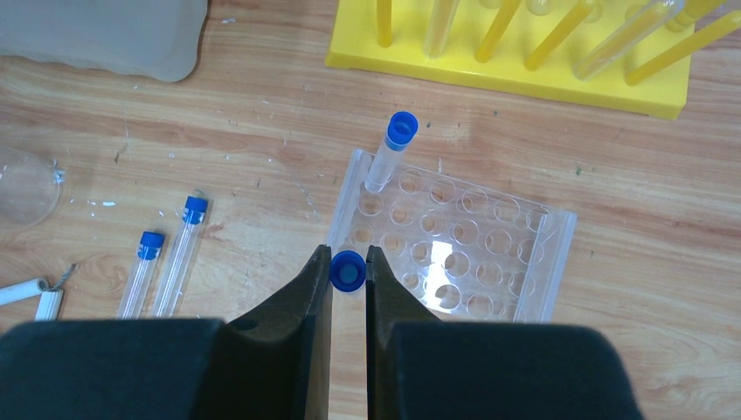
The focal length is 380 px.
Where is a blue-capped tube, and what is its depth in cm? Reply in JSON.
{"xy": [348, 272], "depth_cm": 12.1}
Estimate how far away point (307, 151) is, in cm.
25.5
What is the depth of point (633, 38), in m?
0.189
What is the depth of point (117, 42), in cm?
19.0
